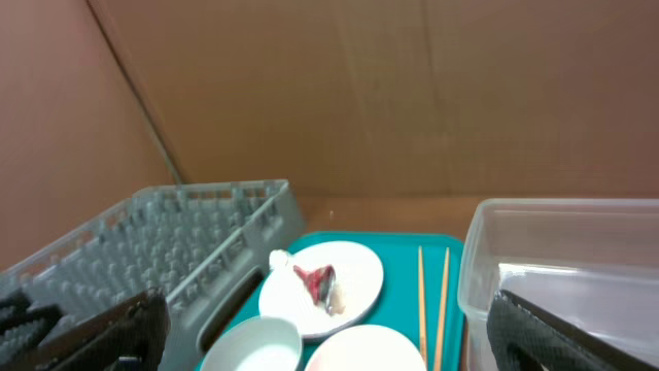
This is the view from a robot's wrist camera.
[request] In the gripper's frame of reference, is the teal tray at pixel (394, 312) up or down from the jaws' axis, and how much?
1. 25.3 cm up
2. 25.3 cm down
[reply] 2
[request] In the gripper's frame of reference, is the plate at pixel (369, 346) up or down from the jaws' axis, and how much?
1. 23.1 cm down
2. 23.1 cm up
[reply] 1
[request] How far must the jaws travel forward to reach the level of the plate at pixel (369, 346)?
1. 17.7 cm
2. 37.1 cm
[reply] 1
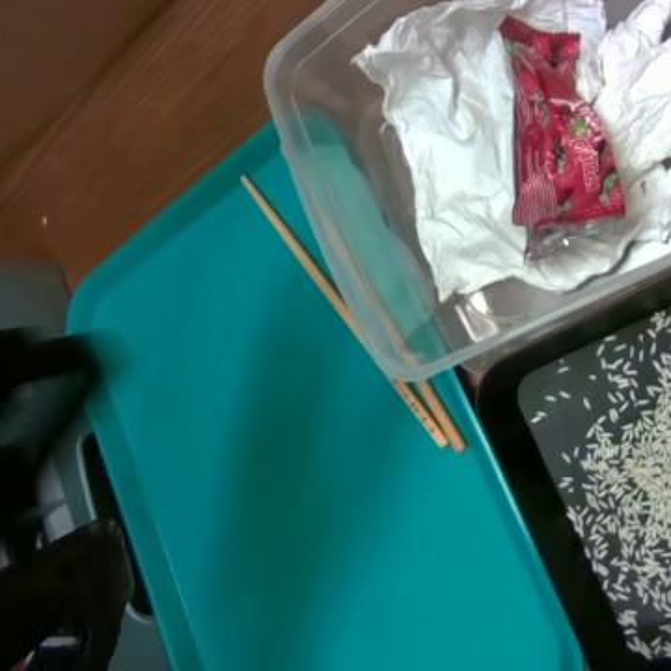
[request] In the gripper's frame of reference, is the red wrapper at pixel (565, 170) up or down from the jaws' axis, and how much?
1. 2.2 cm down
2. 2.2 cm up
[reply] 2
[request] How far must the jaws travel forward to reach the level of the red wrapper at pixel (565, 170)?
1. 34.5 cm
2. 22.5 cm
[reply] 2
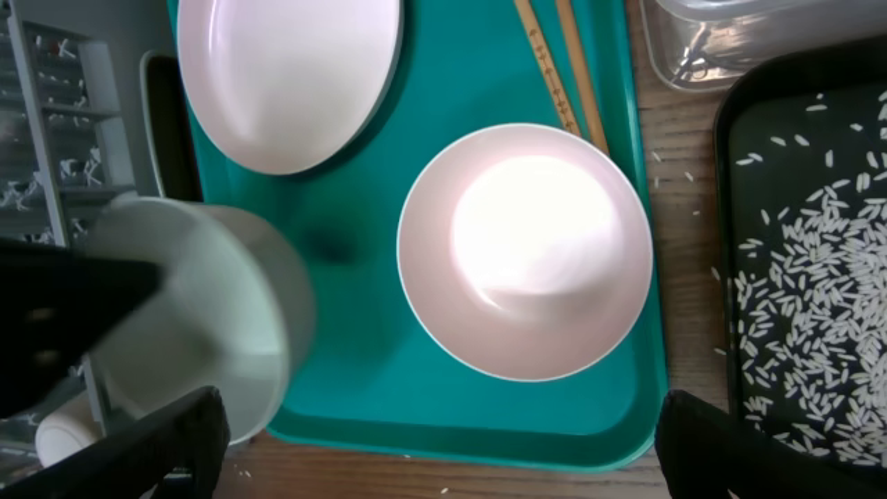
[request] In the gripper's frame of reference, is the black tray at pixel (841, 71) up or down from the jaws' axis, and how much?
1. 6.1 cm down
2. 6.1 cm up
[reply] 2
[request] How far must the jaws travel forward to reach the level of the black tray at pixel (841, 71)?
1. 17.4 cm
2. 12.4 cm
3. 8.8 cm
[reply] 2
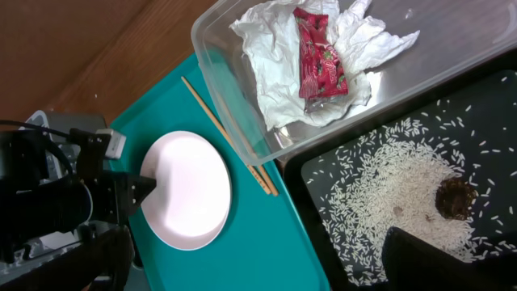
[request] In the gripper's frame of reference, is the teal tray at pixel (259, 257) up or down from the jaws' axis, and how much?
1. 22.9 cm up
2. 22.9 cm down
[reply] 2
[request] How far must the jaws travel forward to reach the level of the red wrapper at pixel (321, 72)?
1. 36.8 cm
2. 59.9 cm
3. 22.6 cm
4. 13.9 cm
[reply] 3
